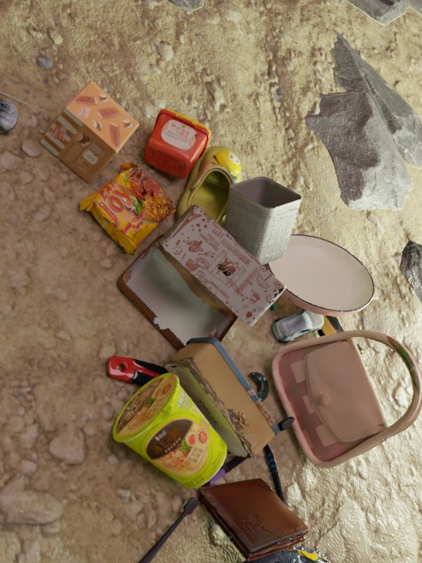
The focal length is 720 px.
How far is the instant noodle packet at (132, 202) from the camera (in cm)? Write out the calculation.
Opposite edges: (80, 200), (134, 252)
Real size parallel to the image plane: about 11.1 cm
Apparent size = sqrt((134 - 80)^2 + (252 - 200)^2) = 75 px
Depth = focal length * real size / apparent size = 720 * 11.1 / 75 = 106.6 cm
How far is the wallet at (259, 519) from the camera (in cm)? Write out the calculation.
Opposite edges: (197, 491), (308, 531)
Real size parallel to the image plane: about 15.6 cm
Apparent size = sqrt((308 - 197)^2 + (531 - 491)^2) = 118 px
Depth = focal length * real size / apparent size = 720 * 15.6 / 118 = 95.2 cm
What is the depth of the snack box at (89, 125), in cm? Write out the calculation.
Opposite edges: (115, 100), (61, 161)
Real size parallel to the image plane: about 11.9 cm
Apparent size = sqrt((115 - 61)^2 + (161 - 100)^2) = 81 px
Depth = focal length * real size / apparent size = 720 * 11.9 / 81 = 105.8 cm
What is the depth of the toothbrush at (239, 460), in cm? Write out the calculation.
Opposite edges: (203, 484), (293, 417)
Real size parallel to the image plane: about 16.0 cm
Apparent size = sqrt((293 - 203)^2 + (484 - 417)^2) = 112 px
Depth = focal length * real size / apparent size = 720 * 16.0 / 112 = 102.9 cm
